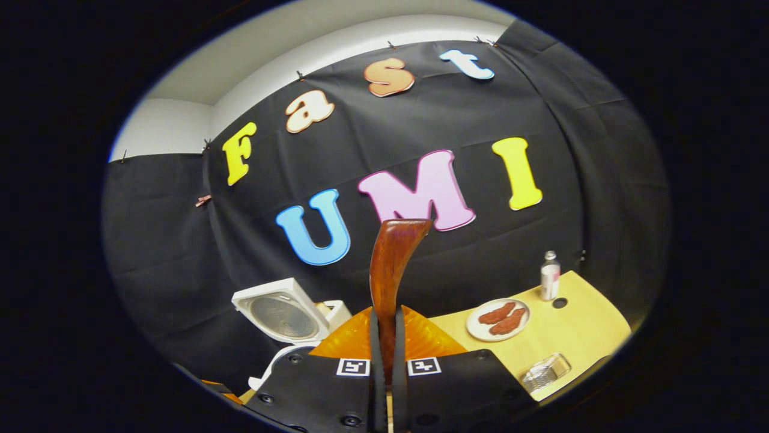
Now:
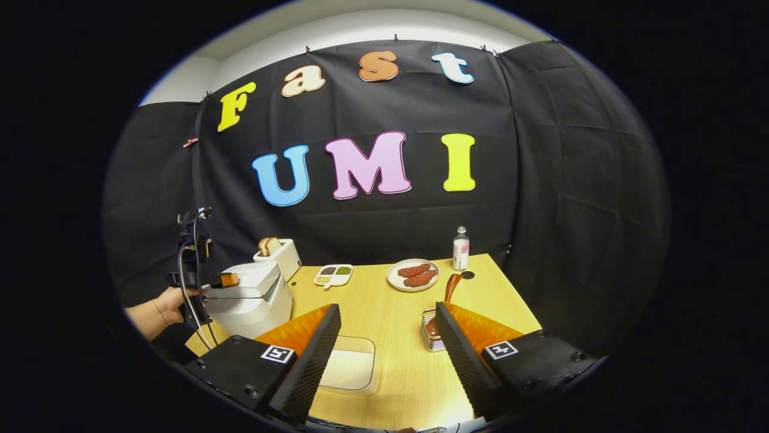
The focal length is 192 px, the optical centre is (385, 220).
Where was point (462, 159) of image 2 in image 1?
[521, 167]
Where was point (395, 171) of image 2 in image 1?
[451, 200]
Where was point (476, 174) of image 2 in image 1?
[539, 182]
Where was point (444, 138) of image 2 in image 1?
[495, 147]
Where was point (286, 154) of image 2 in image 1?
[313, 203]
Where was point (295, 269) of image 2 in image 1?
hidden
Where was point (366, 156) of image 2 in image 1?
[412, 189]
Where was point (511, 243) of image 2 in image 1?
[585, 249]
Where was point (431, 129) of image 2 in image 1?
[477, 139]
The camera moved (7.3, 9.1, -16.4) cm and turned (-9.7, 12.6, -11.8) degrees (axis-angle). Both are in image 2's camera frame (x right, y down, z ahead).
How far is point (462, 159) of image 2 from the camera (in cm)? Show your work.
Same point in image 1: (521, 167)
Lens distortion: too large to triangulate
Estimated depth: about 80.3 cm
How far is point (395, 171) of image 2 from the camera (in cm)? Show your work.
Same point in image 1: (451, 200)
Lens distortion: too large to triangulate
Estimated depth: about 82.3 cm
